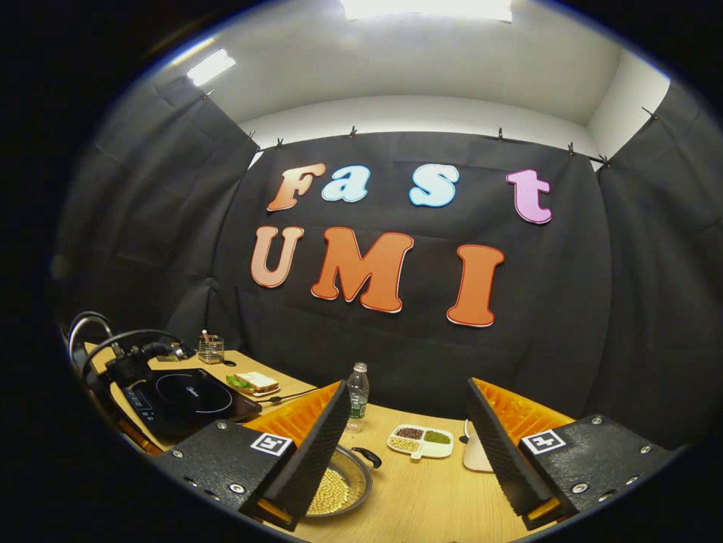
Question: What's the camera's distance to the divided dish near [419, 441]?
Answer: The depth is 43.3 centimeters.

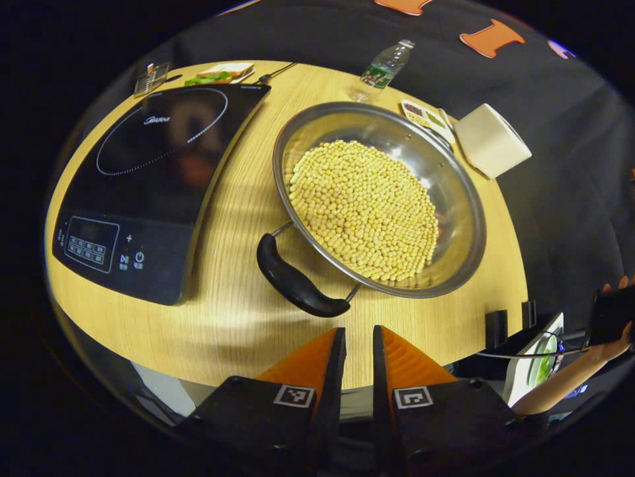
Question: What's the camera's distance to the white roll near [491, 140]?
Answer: The depth is 27.7 centimeters.

